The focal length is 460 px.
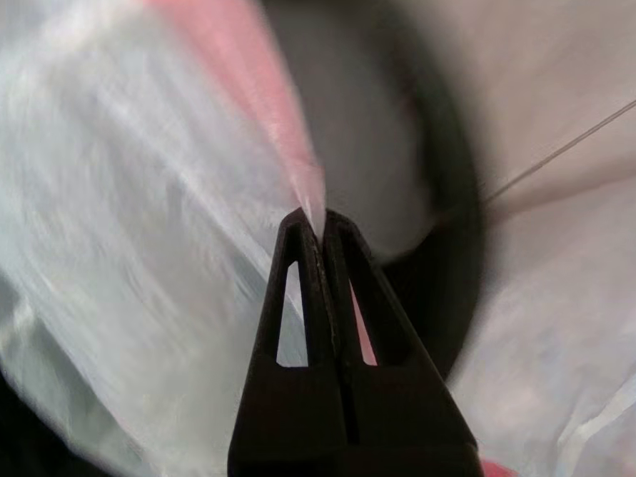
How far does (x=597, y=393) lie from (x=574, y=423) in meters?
0.026

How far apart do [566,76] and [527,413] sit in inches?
9.43

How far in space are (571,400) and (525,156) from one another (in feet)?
0.582

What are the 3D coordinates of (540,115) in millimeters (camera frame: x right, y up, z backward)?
(163, 91, -351)

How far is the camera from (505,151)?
366 mm

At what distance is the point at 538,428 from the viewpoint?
328 millimetres

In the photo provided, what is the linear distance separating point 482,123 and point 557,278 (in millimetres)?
129

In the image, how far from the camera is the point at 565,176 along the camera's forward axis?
1.129 feet

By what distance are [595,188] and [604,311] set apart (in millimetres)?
83

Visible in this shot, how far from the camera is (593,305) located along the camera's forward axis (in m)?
0.316

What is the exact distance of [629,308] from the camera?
0.306 metres

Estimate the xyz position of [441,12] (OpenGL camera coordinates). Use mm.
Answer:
(93, 171, -354)

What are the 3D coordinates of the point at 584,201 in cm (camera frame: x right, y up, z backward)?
(17.8, 2.5, -32.0)

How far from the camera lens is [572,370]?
32.2 cm

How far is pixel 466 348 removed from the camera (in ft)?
1.121

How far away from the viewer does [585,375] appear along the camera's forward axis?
0.319 metres

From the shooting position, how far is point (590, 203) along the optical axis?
31.9 centimetres

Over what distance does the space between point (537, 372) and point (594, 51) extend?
0.225m
